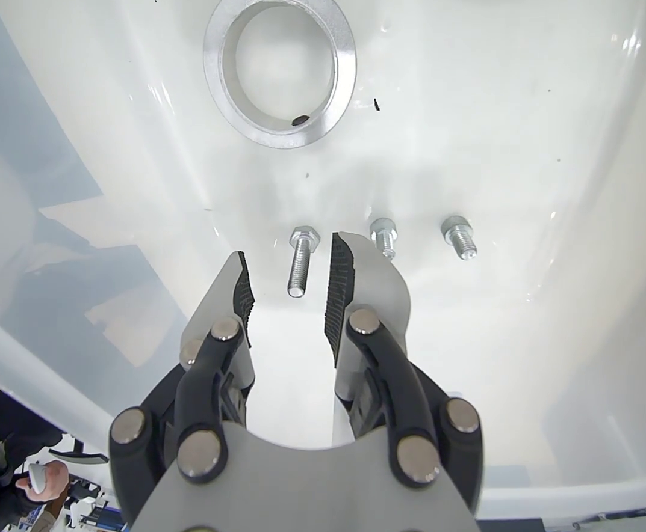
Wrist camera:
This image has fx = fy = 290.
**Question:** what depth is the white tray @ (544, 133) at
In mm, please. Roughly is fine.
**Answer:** I'd say 108 mm.

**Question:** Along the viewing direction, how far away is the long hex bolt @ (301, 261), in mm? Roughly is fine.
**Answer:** 138 mm.

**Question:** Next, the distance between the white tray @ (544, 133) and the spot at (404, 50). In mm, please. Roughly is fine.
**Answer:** I get 64 mm.

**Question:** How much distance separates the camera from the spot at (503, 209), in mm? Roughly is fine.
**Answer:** About 131 mm from the camera.

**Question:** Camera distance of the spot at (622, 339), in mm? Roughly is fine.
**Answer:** Depth: 182 mm.

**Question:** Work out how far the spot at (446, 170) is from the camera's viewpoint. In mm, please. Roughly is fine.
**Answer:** I'd estimate 120 mm.

